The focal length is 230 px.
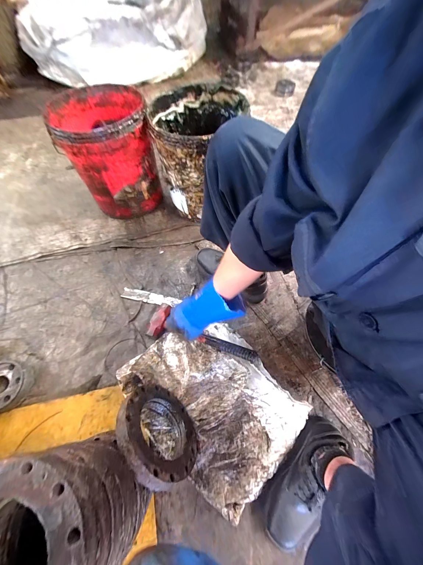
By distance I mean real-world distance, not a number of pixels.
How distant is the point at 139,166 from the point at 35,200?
22.30 inches

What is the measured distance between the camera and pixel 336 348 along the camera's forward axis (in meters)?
0.352

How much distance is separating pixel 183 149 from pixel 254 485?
831mm

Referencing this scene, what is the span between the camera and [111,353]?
674 millimetres

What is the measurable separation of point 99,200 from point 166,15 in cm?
124.3

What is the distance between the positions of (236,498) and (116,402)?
1.185 feet

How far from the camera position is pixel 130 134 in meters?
0.676

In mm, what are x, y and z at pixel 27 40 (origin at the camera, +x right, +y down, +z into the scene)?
(-1305, -1712, 1610)

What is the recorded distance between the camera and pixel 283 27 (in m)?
1.491

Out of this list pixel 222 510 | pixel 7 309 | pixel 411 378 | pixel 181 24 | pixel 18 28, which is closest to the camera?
pixel 411 378

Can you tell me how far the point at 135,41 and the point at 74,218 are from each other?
1370mm

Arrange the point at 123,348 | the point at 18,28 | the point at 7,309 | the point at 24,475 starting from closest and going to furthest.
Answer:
the point at 24,475 → the point at 123,348 → the point at 7,309 → the point at 18,28

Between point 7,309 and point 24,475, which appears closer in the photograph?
point 24,475

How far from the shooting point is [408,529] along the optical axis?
0.199 m

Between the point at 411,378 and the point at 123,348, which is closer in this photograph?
the point at 411,378

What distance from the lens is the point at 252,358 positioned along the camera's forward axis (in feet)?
2.066

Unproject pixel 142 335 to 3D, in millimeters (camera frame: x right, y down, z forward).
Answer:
(-208, 160, 690)

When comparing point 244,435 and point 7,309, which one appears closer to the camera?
point 244,435

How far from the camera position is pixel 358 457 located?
0.563m

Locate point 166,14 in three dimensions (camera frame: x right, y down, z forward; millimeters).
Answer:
(-251, -1476, 1252)

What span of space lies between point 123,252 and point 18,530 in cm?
68.0

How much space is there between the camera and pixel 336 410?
60.1 centimetres

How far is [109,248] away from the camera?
84.6 cm
